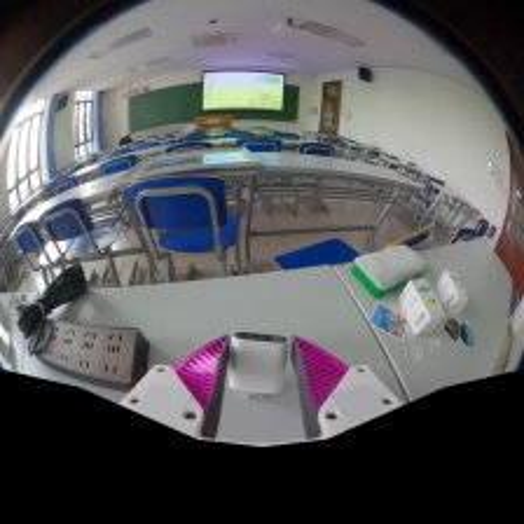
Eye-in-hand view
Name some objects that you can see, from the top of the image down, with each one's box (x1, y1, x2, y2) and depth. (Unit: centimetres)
- wooden door: [318, 80, 342, 136]; 462.2 cm
- green chalkboard: [129, 82, 299, 133]; 440.0 cm
- blue chair: [236, 138, 281, 152]; 147.4 cm
- blue chair: [101, 154, 138, 175]; 128.9 cm
- blue chair: [126, 171, 241, 281]; 66.8 cm
- blue chair: [274, 239, 358, 271]; 92.8 cm
- small white box: [400, 278, 444, 335]; 21.2 cm

